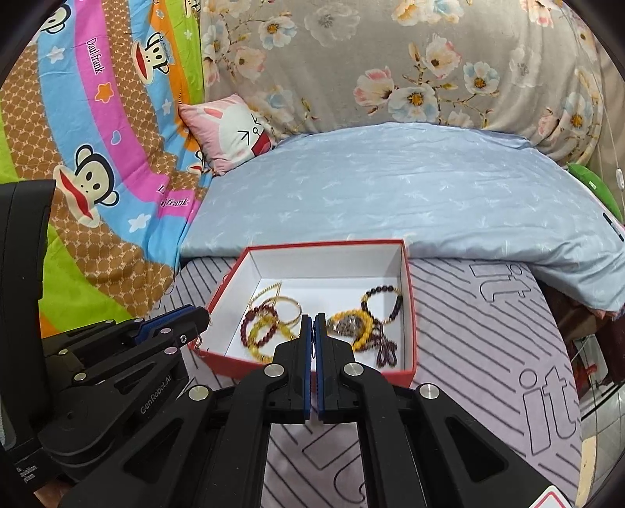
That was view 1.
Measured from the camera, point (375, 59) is 677 mm away.
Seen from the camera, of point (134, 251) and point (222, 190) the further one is point (222, 190).
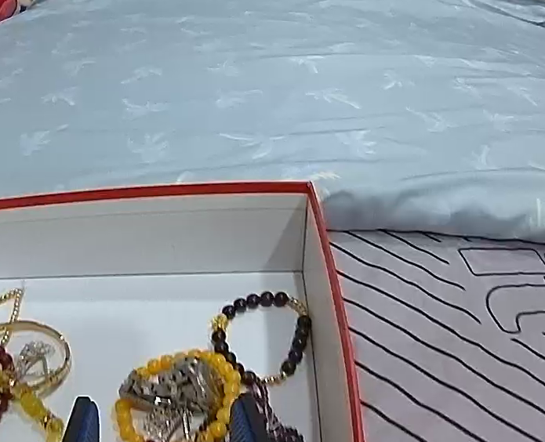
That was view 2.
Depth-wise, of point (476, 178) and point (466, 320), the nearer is point (466, 320).
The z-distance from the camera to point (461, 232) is 331 mm.
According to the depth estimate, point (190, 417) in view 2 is 214 mm from the camera.
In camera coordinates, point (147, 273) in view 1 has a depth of 454 mm.
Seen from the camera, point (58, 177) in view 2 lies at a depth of 328 mm.
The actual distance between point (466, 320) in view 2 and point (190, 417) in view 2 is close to 172 mm.
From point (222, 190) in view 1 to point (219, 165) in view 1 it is 219 mm.
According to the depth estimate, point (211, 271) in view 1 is 437 mm from the camera.
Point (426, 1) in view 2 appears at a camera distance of 814 mm.
